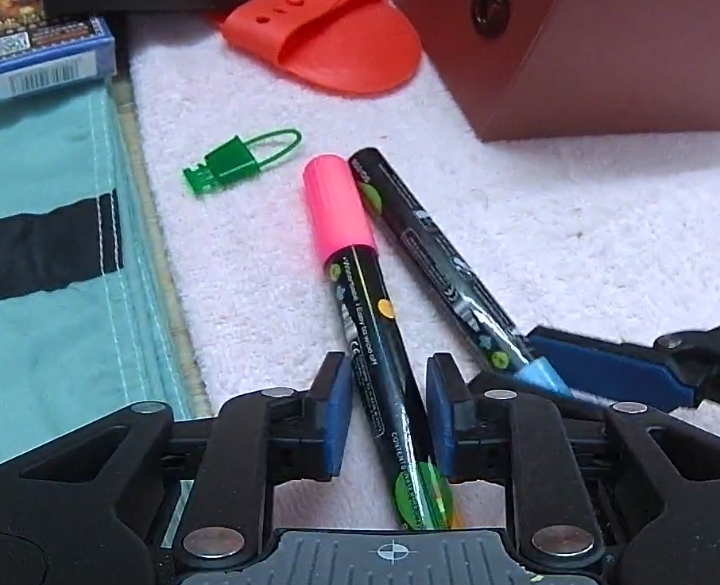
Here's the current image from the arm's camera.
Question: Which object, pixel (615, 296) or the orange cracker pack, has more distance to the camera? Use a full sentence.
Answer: No orange cracker pack in view, so I can't say.

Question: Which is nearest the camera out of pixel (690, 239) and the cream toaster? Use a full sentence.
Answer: The camera can't see the cream toaster from here.

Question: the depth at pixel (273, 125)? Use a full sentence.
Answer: The distance between the lens and pixel (273, 125) is 9 inches.

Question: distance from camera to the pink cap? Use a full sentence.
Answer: The camera is separated from the pink cap by 7 inches.

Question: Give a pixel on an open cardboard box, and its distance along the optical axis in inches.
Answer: I can't tell, because I don't see any open cardboard box.

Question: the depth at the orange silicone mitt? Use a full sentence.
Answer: Along the camera's viewing axis, the orange silicone mitt is 10 inches out.

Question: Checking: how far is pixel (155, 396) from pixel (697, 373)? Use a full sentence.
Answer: The distance separating pixel (155, 396) and pixel (697, 373) is roughly 6 inches.

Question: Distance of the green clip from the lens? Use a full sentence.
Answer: The range from the camera to the green clip is 8 inches.

